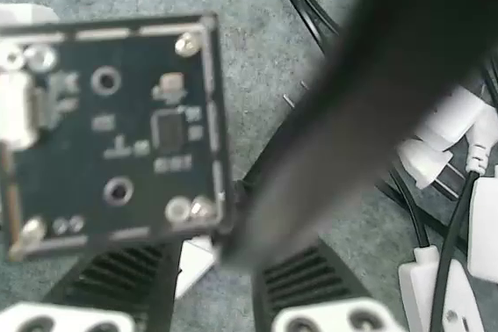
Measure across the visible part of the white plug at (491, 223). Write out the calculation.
Real span ≈ 5.0 cm
Edge pixels: (491, 177), (491, 281)
Apparent span = 281 - 177 = 104 px
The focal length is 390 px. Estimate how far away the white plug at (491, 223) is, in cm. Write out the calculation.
Depth = focal length * real span / apparent span = 390 * 5.0 / 104 = 18.8 cm
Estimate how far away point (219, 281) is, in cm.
21.1
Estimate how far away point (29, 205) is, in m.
0.065
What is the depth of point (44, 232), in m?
0.066
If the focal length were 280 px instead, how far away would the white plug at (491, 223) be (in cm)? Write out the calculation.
Depth = focal length * real span / apparent span = 280 * 5.0 / 104 = 13.5 cm
